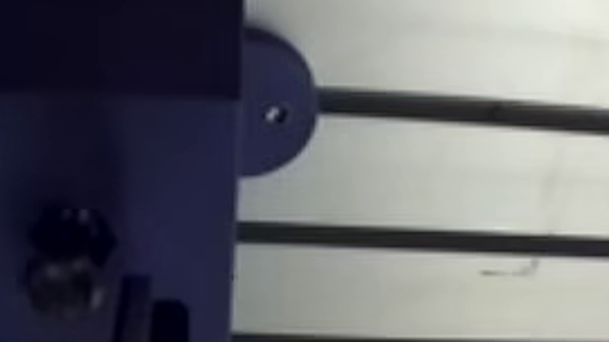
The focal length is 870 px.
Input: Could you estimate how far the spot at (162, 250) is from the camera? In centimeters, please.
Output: 19.5
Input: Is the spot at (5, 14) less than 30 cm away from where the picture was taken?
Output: Yes.
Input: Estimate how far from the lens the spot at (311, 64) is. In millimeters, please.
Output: 248
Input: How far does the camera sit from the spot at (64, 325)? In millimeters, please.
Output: 203
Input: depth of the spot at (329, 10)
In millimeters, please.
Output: 240
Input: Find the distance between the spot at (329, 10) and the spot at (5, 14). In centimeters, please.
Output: 8.9
